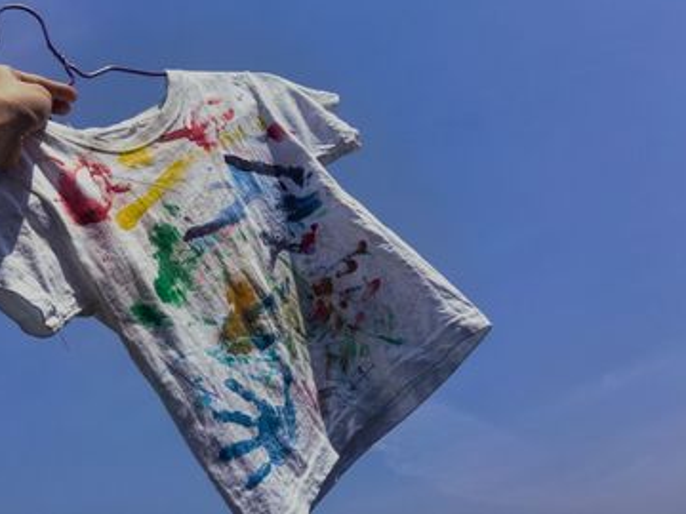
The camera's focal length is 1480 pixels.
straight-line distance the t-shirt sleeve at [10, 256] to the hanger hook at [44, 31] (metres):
0.24
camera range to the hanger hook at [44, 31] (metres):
1.39
